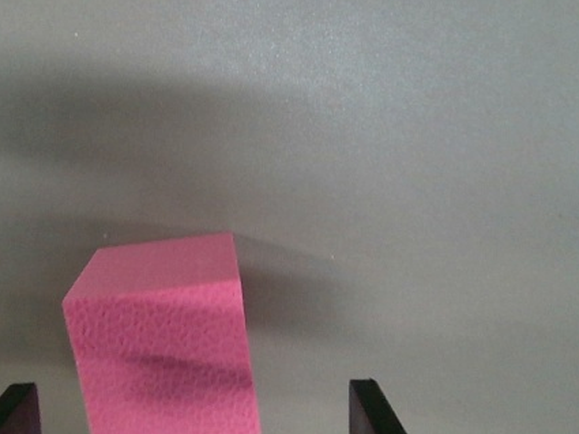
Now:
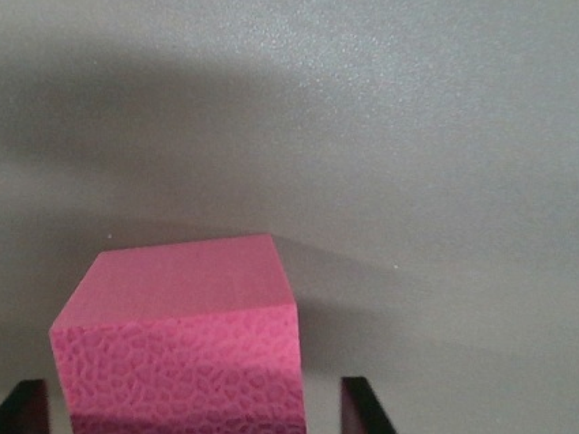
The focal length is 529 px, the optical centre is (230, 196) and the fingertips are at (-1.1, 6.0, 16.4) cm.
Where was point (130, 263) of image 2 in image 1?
[121, 254]
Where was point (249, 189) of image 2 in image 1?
[218, 195]
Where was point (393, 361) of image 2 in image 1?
[334, 333]
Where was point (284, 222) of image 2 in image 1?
[244, 222]
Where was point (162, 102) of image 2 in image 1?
[149, 117]
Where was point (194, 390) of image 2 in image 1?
[168, 344]
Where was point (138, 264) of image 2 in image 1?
[126, 254]
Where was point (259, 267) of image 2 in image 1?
[218, 256]
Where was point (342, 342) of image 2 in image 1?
[292, 317]
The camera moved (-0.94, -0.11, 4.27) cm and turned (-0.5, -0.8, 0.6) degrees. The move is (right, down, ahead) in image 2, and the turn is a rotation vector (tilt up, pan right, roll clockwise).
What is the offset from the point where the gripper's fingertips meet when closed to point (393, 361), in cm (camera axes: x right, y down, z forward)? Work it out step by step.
Same point in image 1: (334, 333)
Lens distortion: small
With the camera's turn undone = (334, 333) rotated by (0.5, 0.8, -0.6) degrees = (343, 327)
Shift in x = 343 - 393 = -50 px
Pixels from centre = 343 - 230 = 113 px
Depth = (focal length * move right - pixels from centre * move ahead) / shift = (529 * (-0.94) - 113 * 4.27) / (-50) = (-497.26 - 482.51) / (-50) = -979.77 / (-50) = 19.6 cm
Right of the camera = (x - centre x) * depth / focal length = (393 - 230) * 19.6 / 529 = 6.0 cm
Down from the camera = (y - centre y) * depth / focal length = (361 - 196) * 19.6 / 529 = 6.1 cm
From the fingertips = (right, down, depth) - fingertips = (6.0, 6.1, 19.6) - (-1.1, 6.0, 16.4) = (7.1, 0.1, 3.2) cm
Between the fingers? no
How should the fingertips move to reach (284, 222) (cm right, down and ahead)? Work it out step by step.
Same point in image 1: (244, 222)
Lens distortion: small
With the camera's turn undone = (244, 222) rotated by (0.5, 0.8, -0.6) degrees = (252, 217)
Shift in x = 252 - 284 = -32 px
Pixels from centre = 252 - 230 = 22 px
Depth = (focal length * move right - pixels from centre * move ahead) / shift = (529 * (-0.94) - 22 * 4.27) / (-32) = (-497.26 - 93.94) / (-32) = -591.2 / (-32) = 18.5 cm
Right of the camera = (x - centre x) * depth / focal length = (284 - 230) * 18.5 / 529 = 1.9 cm
Down from the camera = (y - centre y) * depth / focal length = (222 - 196) * 18.5 / 529 = 0.9 cm
From the fingertips = (right, down, depth) - fingertips = (1.9, 0.9, 18.5) - (-1.1, 6.0, 16.4) = (3.0, -5.1, 2.1) cm
Between the fingers? no
